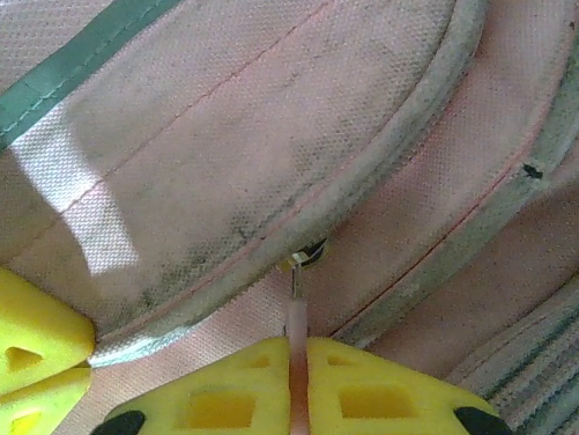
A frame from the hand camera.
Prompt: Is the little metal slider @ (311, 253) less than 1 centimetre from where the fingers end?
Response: No

